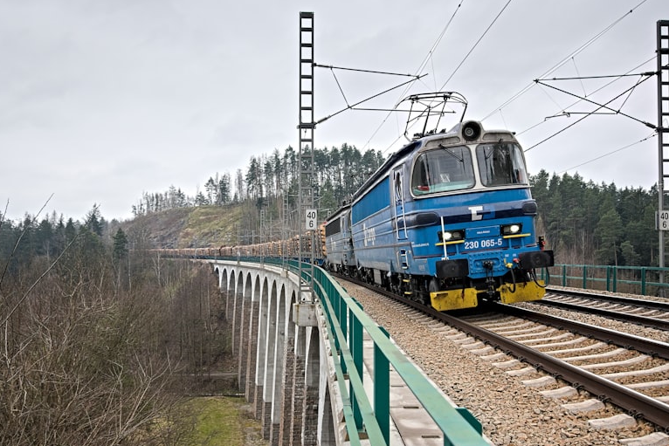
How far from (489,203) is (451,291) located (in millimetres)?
1712

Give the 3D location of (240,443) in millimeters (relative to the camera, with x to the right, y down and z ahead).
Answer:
(-5174, 12189, 28234)

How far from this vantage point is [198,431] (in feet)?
90.6

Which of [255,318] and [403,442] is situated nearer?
[403,442]

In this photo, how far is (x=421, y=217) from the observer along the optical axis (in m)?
9.45

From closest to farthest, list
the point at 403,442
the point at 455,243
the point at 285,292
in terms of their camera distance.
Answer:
the point at 403,442
the point at 455,243
the point at 285,292

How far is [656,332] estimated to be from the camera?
8.16 metres

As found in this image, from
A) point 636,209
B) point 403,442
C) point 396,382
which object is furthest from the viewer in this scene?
point 636,209

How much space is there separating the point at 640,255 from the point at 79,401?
4733cm

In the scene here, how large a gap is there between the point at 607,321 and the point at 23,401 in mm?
9632

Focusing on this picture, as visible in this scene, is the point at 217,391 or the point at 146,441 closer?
the point at 146,441

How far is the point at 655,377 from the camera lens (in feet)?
18.3

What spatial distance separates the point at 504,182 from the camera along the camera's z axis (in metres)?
9.89

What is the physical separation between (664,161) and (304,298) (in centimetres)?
1108

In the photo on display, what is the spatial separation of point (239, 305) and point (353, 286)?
2980cm

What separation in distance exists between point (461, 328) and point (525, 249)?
79.9 inches

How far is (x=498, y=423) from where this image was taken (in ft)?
14.2

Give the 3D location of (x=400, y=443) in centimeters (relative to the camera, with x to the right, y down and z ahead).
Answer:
(47, 157, 369)

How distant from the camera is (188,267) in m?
68.4

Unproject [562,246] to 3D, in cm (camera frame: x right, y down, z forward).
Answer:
(2311, 247, 5494)

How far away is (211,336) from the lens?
5071 centimetres

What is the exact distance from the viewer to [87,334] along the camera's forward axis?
14446 millimetres

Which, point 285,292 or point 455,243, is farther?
point 285,292
